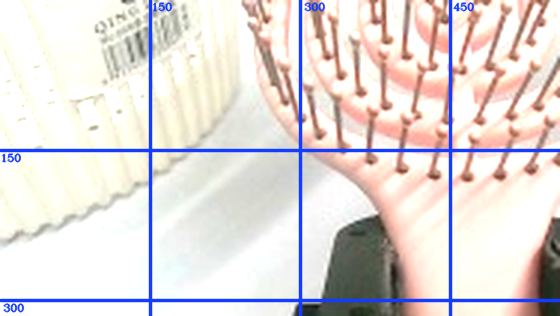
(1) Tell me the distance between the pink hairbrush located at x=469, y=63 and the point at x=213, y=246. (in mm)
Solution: 134 millimetres
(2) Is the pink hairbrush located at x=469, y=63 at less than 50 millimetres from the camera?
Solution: No
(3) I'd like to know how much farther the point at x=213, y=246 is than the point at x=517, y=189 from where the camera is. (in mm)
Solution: 125 millimetres
